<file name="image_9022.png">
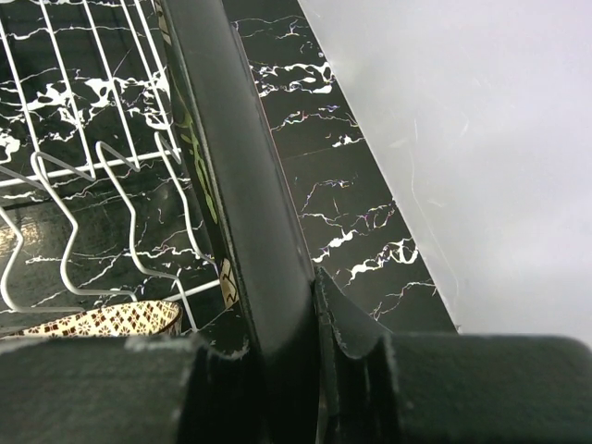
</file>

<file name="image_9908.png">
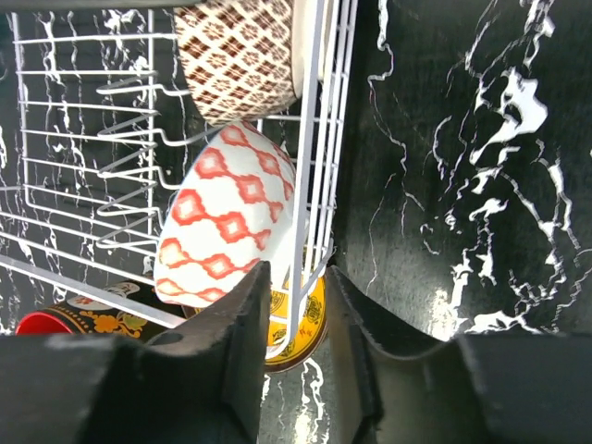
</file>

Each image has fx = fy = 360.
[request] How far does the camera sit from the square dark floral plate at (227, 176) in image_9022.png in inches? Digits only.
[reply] 3.7
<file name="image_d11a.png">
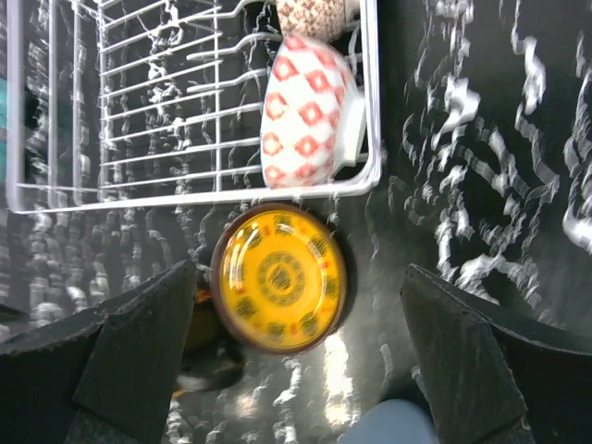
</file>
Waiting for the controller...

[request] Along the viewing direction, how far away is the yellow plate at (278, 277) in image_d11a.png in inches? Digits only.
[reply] 14.5
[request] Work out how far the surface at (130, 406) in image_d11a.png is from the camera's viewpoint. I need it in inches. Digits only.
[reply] 3.7
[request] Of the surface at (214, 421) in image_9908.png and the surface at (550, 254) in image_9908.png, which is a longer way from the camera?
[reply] surface at (550, 254) in image_9908.png
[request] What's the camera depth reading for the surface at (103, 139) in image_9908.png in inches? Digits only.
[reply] 14.5
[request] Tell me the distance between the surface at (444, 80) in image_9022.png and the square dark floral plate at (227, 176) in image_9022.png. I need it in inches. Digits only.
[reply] 10.6
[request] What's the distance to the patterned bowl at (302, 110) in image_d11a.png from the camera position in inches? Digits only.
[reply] 8.8
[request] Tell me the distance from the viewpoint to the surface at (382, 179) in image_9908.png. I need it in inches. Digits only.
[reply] 10.3
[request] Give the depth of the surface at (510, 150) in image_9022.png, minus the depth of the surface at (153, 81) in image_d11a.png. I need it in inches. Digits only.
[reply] -7.4
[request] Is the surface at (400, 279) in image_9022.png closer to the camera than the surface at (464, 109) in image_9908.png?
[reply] Nope.
